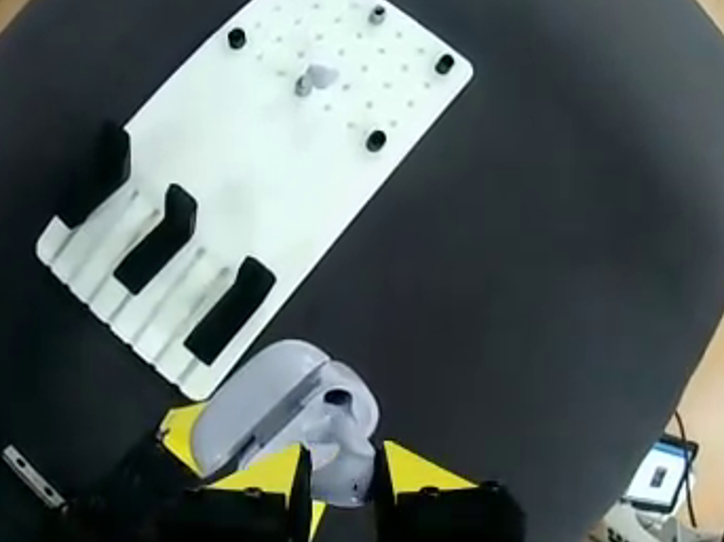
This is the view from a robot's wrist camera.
Say the depth of pixel (184, 363). Measure in metres. Digits only. -> 0.257
Say the depth of pixel (444, 296). Measure in metres. Digits only. -> 0.290
Say the depth of pixel (351, 334). Measure in metres. Digits only. -> 0.279
Say the depth of pixel (689, 534). Measure in metres. Digits only. -> 0.370
Say the depth of pixel (718, 188). Measure in metres. Digits only. -> 0.342
